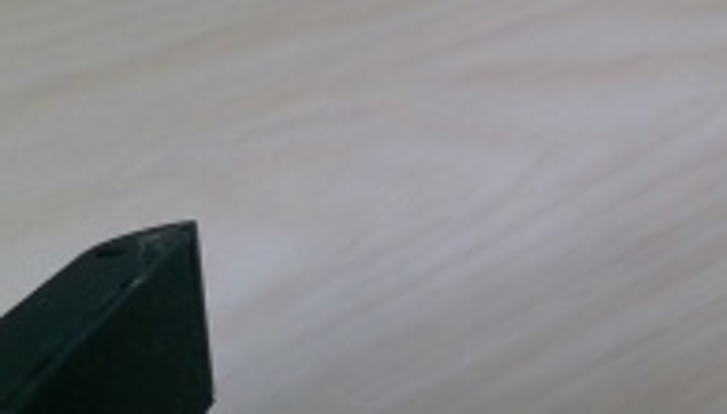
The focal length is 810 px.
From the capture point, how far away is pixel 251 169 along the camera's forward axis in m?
0.16

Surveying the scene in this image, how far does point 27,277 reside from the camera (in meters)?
0.15

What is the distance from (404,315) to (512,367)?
21mm

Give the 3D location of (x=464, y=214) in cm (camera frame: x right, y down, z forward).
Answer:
(1.9, 0.1, 15.3)

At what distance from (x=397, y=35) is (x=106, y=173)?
6.6 centimetres

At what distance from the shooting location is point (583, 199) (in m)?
0.15

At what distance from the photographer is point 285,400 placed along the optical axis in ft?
0.46

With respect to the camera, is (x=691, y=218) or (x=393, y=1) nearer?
(x=691, y=218)

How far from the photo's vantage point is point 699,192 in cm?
15.1

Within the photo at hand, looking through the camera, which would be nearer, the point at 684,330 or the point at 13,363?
the point at 13,363

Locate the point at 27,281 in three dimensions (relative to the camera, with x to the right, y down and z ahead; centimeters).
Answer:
(-5.9, 1.3, 15.5)

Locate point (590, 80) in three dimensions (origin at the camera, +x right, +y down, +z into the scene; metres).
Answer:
(0.048, -0.027, 0.167)

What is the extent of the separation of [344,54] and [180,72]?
34 millimetres

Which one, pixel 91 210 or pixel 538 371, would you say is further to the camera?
pixel 91 210

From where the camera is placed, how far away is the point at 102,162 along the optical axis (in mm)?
167

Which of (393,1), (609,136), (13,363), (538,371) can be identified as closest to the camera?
(13,363)

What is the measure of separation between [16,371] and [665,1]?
0.16m

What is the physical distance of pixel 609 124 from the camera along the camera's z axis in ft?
0.53

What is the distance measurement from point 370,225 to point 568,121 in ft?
0.15

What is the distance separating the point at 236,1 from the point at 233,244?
61mm

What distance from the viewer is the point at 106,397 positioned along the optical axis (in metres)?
0.08

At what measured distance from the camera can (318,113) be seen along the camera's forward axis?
0.17 metres

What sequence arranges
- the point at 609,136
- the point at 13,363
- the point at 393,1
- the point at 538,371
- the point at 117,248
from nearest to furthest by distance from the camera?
the point at 13,363, the point at 117,248, the point at 538,371, the point at 609,136, the point at 393,1
